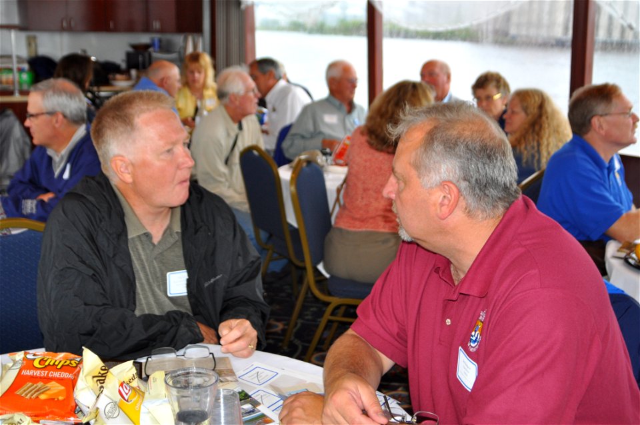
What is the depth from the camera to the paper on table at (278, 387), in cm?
153.8
